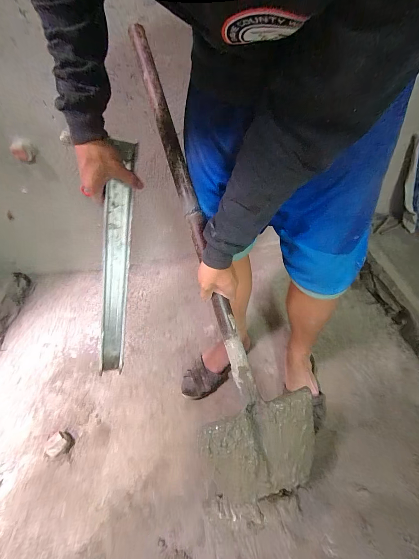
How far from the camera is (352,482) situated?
61.0 centimetres

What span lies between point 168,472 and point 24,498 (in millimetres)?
370

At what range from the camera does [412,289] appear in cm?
91.8

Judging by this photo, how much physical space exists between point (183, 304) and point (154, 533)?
0.671 m

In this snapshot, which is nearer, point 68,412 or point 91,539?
point 91,539

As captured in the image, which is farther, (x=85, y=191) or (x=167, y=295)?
(x=167, y=295)

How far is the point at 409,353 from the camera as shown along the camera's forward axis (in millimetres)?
818

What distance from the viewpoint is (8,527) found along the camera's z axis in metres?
0.611

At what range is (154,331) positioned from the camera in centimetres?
96.9

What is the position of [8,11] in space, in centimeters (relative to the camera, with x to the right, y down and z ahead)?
(-49.7, -66.3, 63.0)

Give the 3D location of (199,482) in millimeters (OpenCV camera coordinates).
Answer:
(-25, 516, 647)

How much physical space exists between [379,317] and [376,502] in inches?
21.75

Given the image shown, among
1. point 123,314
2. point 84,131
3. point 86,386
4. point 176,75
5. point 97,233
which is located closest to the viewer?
point 84,131

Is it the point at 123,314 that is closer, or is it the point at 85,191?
the point at 123,314

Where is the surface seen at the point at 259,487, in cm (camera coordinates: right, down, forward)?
(9.8, 41.0, 50.3)

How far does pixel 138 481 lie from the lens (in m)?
0.654

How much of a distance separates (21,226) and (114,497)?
0.998 m

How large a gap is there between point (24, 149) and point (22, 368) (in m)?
0.746

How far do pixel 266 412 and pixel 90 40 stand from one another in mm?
649

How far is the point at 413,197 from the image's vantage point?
1026 millimetres

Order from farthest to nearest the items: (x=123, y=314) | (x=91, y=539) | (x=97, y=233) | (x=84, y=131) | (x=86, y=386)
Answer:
(x=97, y=233)
(x=86, y=386)
(x=91, y=539)
(x=123, y=314)
(x=84, y=131)

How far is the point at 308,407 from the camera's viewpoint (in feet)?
1.644

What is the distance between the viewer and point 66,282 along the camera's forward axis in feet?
3.945
